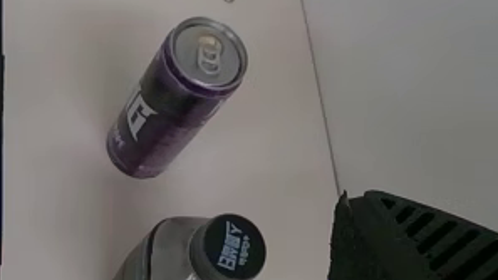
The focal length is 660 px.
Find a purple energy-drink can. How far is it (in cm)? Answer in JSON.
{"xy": [195, 71], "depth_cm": 41.7}
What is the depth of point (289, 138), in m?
0.611
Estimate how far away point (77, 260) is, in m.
0.502
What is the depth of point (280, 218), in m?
0.574
